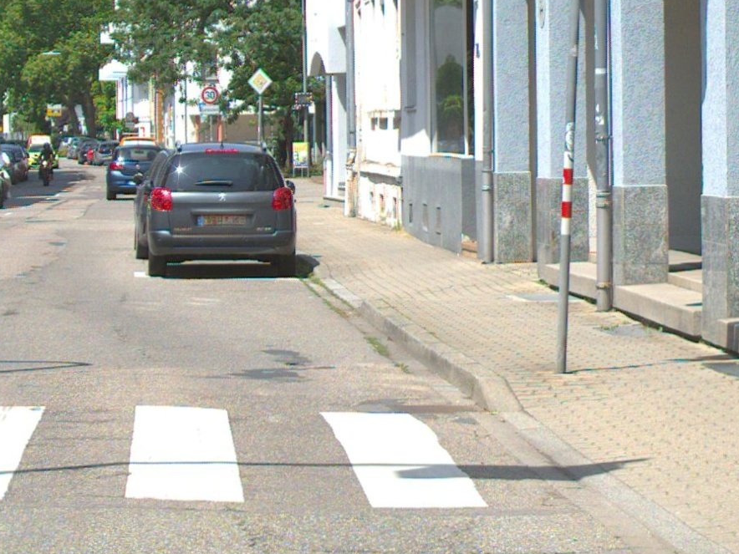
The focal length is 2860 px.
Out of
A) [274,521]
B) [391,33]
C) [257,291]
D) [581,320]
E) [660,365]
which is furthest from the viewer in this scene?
[391,33]

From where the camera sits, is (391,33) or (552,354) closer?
(552,354)

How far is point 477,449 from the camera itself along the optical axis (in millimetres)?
14528

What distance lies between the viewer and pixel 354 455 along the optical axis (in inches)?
553

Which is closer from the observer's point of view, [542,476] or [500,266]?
[542,476]

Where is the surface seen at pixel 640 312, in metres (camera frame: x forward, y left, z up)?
(23.07, -2.17, -0.28)

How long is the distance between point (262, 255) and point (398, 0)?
15.5 meters

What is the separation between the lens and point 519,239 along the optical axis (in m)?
30.8

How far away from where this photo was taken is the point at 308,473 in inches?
532

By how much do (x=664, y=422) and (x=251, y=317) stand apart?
9.90m

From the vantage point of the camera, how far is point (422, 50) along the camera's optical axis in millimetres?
42820

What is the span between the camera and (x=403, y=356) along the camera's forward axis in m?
20.7

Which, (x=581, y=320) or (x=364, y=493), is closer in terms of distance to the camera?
(x=364, y=493)

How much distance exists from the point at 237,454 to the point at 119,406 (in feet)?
8.27

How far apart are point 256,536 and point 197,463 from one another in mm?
2364

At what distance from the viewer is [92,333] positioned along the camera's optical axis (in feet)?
73.4

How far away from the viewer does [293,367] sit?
19.9m

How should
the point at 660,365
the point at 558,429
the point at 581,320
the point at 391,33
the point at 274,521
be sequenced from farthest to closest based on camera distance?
the point at 391,33 > the point at 581,320 > the point at 660,365 > the point at 558,429 > the point at 274,521

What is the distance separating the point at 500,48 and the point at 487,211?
7.83 ft

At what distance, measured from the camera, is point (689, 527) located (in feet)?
38.3

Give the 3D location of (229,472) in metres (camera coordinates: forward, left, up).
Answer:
(13.26, 0.65, -0.90)

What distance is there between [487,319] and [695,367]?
17.3 feet

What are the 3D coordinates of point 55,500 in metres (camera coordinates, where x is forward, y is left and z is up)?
(12.25, 1.34, -0.95)
